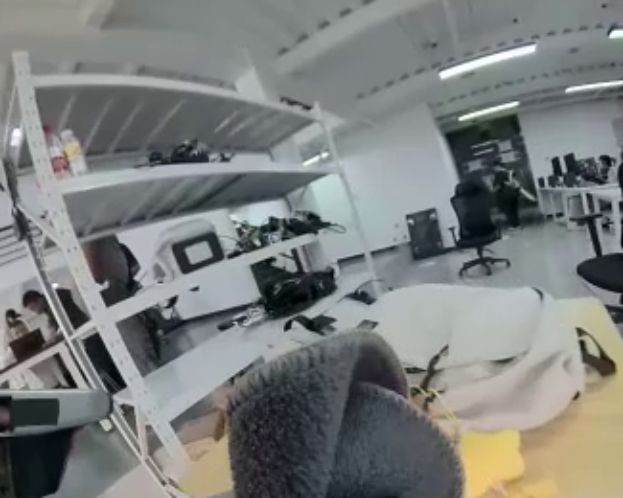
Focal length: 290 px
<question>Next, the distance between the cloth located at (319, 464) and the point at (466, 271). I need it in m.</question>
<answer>~4.23 m</answer>
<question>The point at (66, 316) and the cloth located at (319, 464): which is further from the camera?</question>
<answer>The point at (66, 316)</answer>
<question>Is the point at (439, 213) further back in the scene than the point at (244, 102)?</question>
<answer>Yes</answer>
